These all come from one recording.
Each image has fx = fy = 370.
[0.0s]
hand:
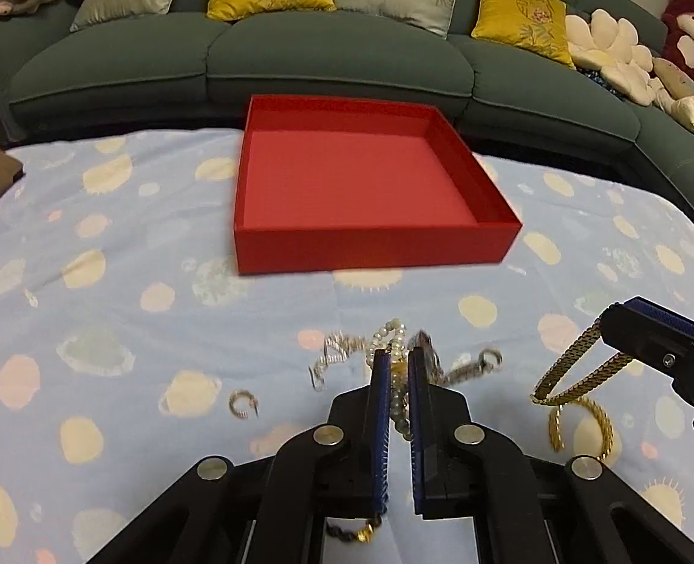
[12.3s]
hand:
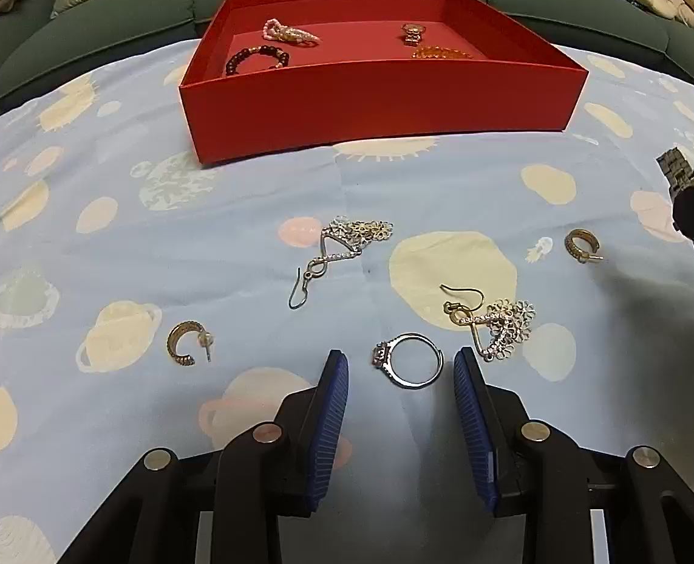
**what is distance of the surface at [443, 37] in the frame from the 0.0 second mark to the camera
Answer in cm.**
105.5 centimeters

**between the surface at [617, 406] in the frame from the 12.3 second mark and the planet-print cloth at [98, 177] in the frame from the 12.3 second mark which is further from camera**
the planet-print cloth at [98, 177] in the frame from the 12.3 second mark

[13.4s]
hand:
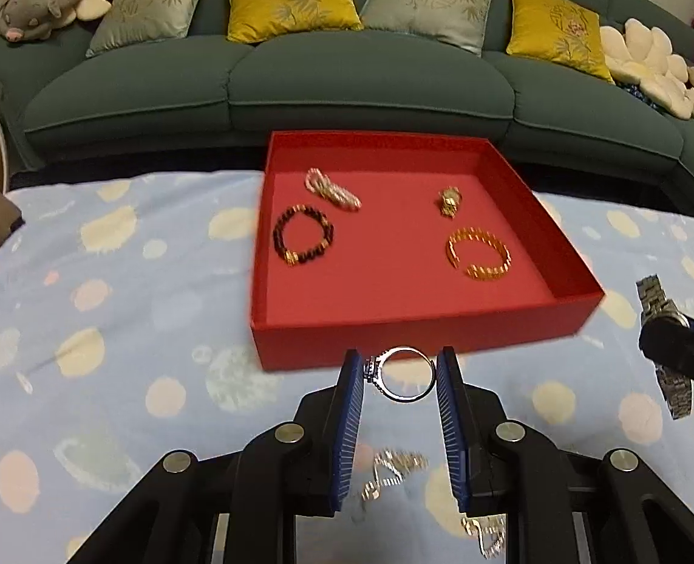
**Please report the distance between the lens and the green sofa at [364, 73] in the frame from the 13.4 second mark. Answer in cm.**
78.0 centimeters

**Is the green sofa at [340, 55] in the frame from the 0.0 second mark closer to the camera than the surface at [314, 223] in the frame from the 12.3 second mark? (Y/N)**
N

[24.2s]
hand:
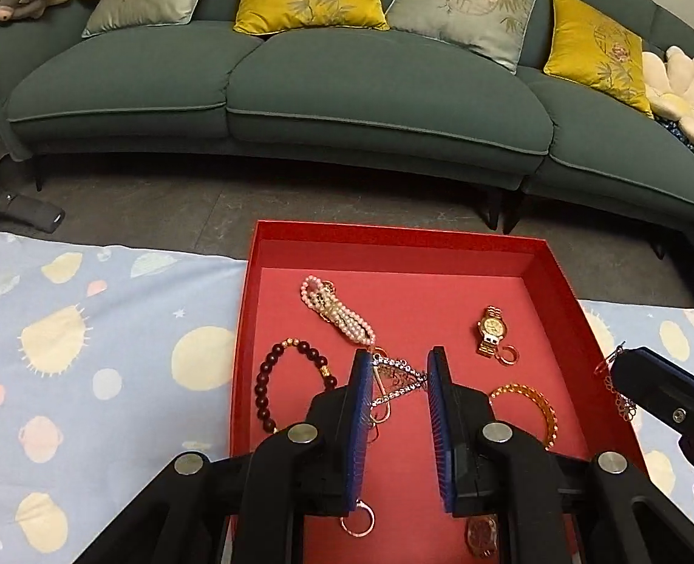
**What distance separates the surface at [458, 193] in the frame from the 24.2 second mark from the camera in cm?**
107.4 centimeters

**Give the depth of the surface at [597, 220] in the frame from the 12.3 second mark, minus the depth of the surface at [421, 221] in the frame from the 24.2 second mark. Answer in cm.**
-80.5 centimeters

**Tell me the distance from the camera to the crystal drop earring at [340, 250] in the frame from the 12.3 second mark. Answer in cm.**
15.9 centimeters

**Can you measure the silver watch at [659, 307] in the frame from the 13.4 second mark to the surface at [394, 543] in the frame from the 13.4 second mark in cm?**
17.4 centimeters

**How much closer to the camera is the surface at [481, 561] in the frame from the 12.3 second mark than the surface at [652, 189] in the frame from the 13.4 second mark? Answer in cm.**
95.8 centimeters

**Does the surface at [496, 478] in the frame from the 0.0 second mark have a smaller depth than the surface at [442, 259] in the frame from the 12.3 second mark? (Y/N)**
Y

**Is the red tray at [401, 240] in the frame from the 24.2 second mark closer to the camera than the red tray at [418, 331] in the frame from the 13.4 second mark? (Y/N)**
N

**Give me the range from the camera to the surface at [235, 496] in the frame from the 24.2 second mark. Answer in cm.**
7.0 centimeters

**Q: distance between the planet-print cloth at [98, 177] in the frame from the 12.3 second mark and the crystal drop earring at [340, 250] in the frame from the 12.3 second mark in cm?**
17.5 centimeters

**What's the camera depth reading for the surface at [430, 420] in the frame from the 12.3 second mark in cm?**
11.8 centimeters

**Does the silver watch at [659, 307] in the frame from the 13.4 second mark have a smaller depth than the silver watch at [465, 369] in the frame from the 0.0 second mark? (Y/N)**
Y

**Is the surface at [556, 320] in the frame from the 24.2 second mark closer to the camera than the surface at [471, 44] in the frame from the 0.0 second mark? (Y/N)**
Y

